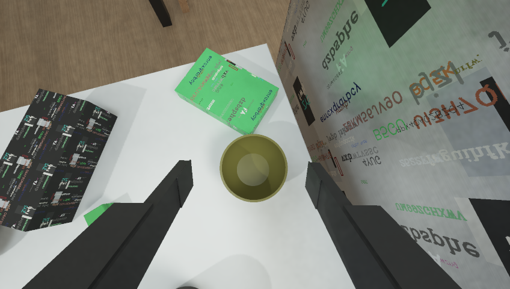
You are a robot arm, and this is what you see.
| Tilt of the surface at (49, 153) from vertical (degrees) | 90 |
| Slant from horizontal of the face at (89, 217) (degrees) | 0 |
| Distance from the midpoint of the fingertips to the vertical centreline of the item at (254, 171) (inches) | 0.8 |
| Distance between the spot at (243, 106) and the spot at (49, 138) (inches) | 11.0 |
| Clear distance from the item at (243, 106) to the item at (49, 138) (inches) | 4.5 |
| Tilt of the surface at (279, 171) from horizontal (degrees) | 70 |
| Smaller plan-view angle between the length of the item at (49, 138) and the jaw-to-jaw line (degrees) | 76 |
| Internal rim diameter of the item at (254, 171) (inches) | 3.7 |
